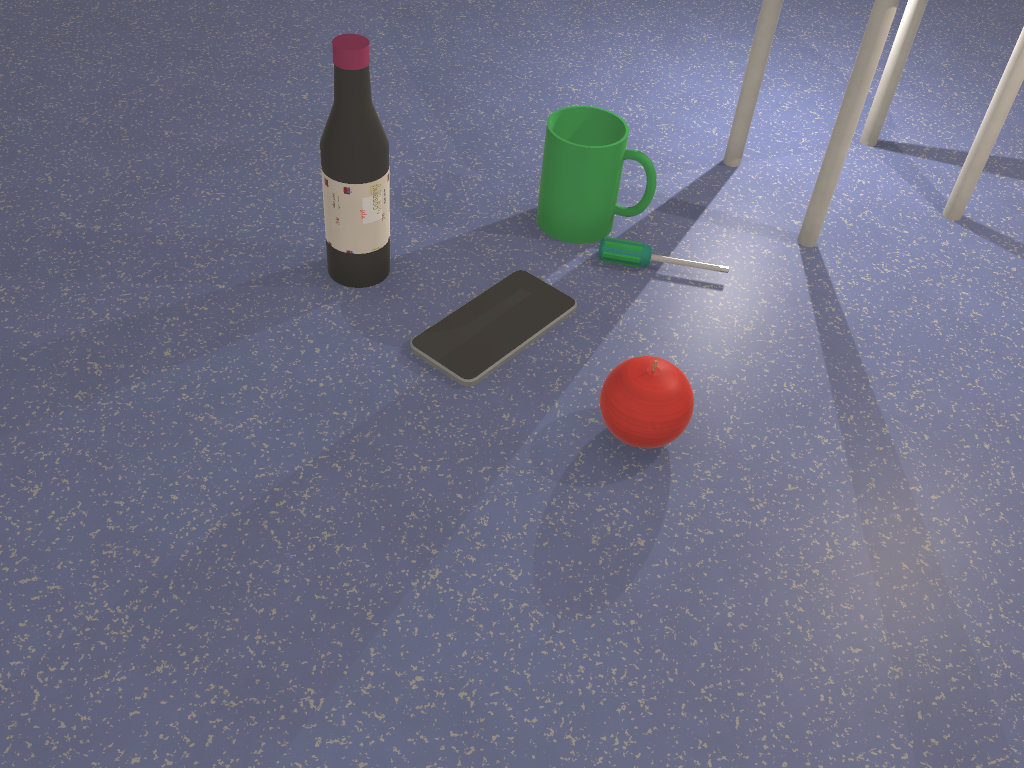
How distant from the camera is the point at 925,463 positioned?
33.79 inches

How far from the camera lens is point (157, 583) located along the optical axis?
0.717 meters

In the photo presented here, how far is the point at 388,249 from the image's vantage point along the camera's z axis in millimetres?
968

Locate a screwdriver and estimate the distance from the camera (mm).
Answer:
(643, 255), 1010 mm

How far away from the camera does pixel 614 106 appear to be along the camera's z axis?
126.3 centimetres

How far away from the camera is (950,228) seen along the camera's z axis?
1121 millimetres

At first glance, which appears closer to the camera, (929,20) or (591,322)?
(591,322)

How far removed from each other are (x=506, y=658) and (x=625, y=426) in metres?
0.213

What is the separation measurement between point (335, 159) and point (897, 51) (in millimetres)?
676

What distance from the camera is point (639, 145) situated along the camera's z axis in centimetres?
119.9

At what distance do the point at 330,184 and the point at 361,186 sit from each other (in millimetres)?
29

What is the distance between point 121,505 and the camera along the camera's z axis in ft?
2.507

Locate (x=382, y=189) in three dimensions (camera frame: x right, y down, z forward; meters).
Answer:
(-0.115, -0.173, 0.911)

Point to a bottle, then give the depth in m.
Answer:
[355,172], 0.883 m

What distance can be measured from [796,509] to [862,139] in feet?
2.021

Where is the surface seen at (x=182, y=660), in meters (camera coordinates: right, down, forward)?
(-0.218, 0.183, 0.676)

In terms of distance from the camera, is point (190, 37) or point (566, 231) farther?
point (190, 37)

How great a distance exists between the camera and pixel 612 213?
1.047 m

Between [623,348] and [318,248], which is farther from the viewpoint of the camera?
[318,248]
